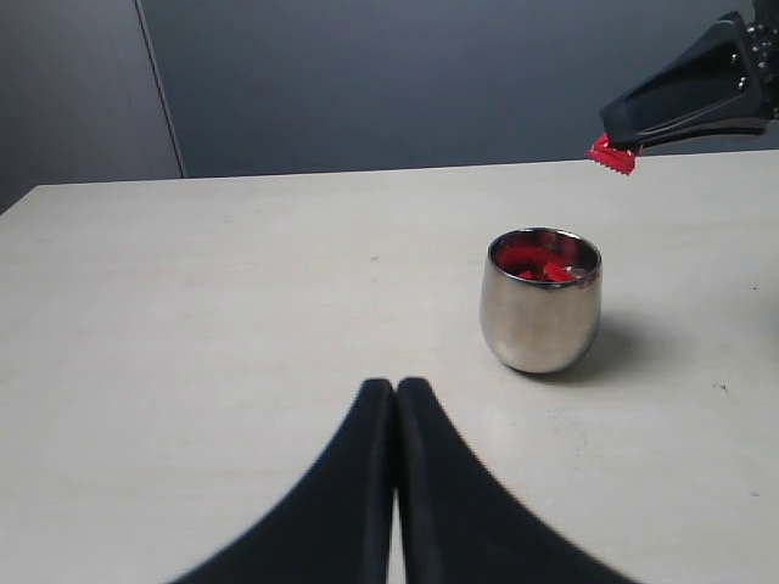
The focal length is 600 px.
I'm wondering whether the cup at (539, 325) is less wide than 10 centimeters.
Yes.
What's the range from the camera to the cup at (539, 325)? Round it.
38 centimeters.
